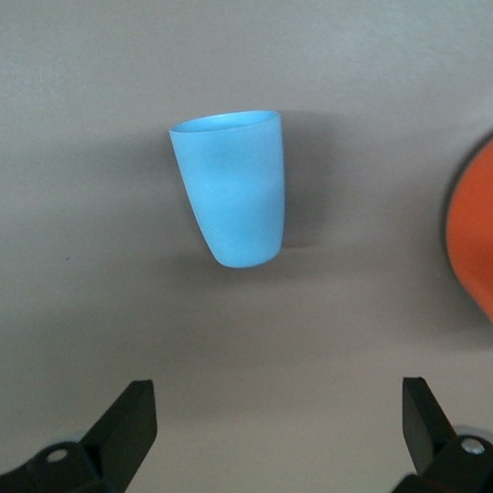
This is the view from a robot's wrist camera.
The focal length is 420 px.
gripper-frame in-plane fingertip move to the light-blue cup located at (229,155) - Left: 3.8 cm and up: 9.7 cm.
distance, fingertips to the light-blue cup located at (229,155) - 15.8 cm.
